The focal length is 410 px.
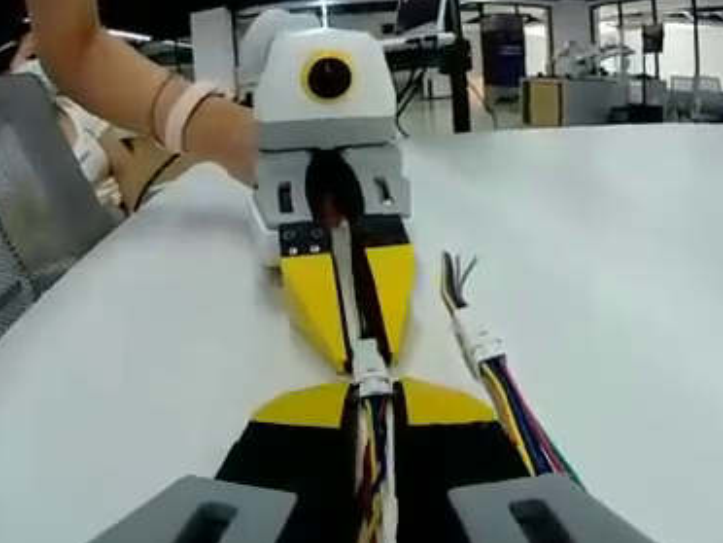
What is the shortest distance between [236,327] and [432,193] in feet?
0.712

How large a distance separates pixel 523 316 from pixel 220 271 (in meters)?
0.166

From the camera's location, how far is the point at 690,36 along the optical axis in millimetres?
3479

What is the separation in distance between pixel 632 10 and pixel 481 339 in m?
6.529

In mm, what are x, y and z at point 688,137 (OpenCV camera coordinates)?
(576, -205, 522)

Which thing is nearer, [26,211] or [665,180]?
[26,211]

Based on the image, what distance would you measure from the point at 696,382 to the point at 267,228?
188mm

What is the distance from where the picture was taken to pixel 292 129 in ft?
0.676

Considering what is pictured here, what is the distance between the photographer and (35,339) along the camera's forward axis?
16.4 centimetres

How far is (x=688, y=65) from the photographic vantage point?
3.643 metres

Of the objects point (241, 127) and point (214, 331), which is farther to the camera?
point (241, 127)

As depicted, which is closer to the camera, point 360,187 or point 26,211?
point 360,187

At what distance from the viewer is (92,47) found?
0.263 meters

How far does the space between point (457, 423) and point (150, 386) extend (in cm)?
11.7

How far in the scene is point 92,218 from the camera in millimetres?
303

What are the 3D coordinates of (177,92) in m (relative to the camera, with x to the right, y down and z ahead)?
(-0.143, -0.132, 0.271)

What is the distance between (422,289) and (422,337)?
0.039 meters

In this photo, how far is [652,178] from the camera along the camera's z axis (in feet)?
1.077

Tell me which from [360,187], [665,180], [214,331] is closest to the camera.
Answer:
[214,331]

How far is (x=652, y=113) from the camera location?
3.649 meters

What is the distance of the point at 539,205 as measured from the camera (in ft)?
0.947

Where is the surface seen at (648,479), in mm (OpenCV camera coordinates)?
(79, 63, 84)

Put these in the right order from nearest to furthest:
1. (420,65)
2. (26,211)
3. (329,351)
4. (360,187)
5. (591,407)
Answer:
1. (591,407)
2. (329,351)
3. (360,187)
4. (26,211)
5. (420,65)
